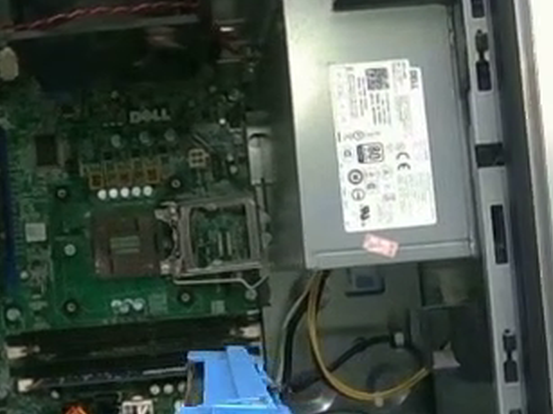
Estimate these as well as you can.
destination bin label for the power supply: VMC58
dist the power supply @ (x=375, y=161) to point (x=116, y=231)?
0.194 m
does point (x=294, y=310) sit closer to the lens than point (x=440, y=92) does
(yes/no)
no
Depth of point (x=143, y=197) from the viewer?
0.462 m
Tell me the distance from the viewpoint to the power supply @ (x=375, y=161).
0.339 m
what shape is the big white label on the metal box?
it's a rectangle.
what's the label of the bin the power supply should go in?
bin VMC58
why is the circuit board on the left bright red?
it's not red, the circuit board is green.
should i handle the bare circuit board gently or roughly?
gently
